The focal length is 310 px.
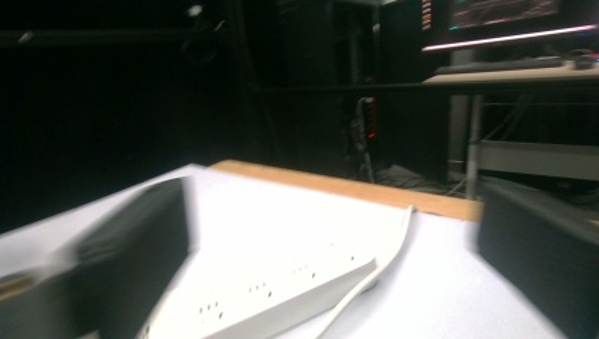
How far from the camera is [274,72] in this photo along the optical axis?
1653mm

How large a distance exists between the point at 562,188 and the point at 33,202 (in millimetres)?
2261

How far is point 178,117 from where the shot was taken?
3.521 ft

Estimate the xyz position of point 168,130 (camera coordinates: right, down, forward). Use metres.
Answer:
(-0.444, -0.132, 1.044)

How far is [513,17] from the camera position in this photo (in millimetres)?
1289

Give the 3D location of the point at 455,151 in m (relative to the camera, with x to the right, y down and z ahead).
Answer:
(0.954, -0.106, 1.866)

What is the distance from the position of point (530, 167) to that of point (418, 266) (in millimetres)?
1583

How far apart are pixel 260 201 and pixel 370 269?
0.260 metres

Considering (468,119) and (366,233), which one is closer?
(366,233)

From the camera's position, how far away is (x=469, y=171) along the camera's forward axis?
64.81 inches

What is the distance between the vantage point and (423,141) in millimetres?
2018

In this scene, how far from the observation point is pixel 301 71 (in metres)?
1.645

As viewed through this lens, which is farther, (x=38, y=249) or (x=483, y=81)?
(x=483, y=81)

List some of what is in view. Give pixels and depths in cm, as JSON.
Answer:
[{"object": "power strip", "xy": [262, 297], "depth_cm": 26.0}]

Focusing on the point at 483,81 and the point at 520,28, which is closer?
the point at 483,81

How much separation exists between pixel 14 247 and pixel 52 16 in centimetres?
57.5

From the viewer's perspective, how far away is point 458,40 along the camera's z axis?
4.692 ft

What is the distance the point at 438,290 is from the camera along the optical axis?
11.18 inches
